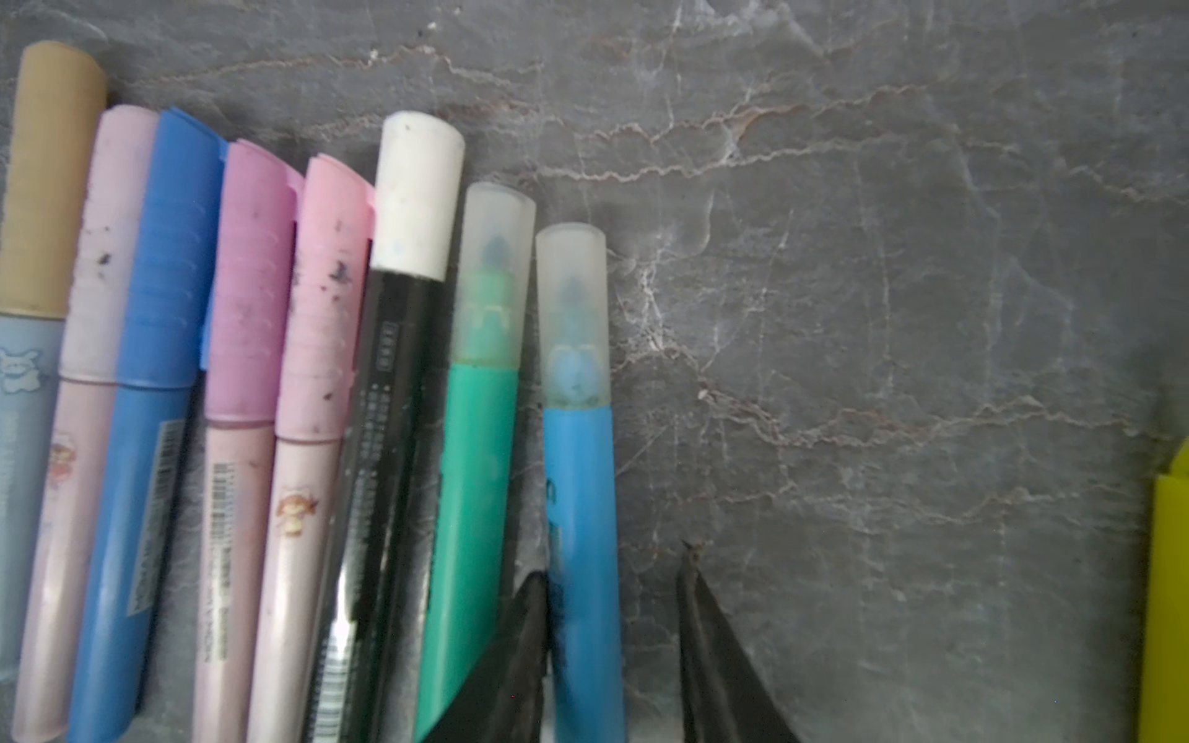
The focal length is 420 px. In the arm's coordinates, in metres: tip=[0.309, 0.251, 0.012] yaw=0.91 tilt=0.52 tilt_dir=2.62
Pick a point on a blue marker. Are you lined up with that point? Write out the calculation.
Blue marker: pixel (581, 514)
Where the gripper would land: (605, 596)
Error right in the picture ≈ -0.005 m
Error up in the picture ≈ 0.021 m
Picture right, in the arm's axes = (cos(yaw), sin(yaw)) = (cos(0.91), sin(0.91)) = (0.614, 0.790)
Picture up, in the arm's axes = (-sin(yaw), cos(yaw)) = (-0.790, 0.614)
Move = error right * picture right + error up * picture up = -0.005 * (0.614, 0.790) + 0.021 * (-0.790, 0.614) = (-0.020, 0.009) m
Target = tip + move = (0.309, 0.251) + (-0.020, 0.009) = (0.289, 0.260) m
Length of the move = sqrt((-0.020)^2 + 0.009^2) = 0.022 m
Lined up (within 0.02 m)? 0.022 >= 0.02, so no
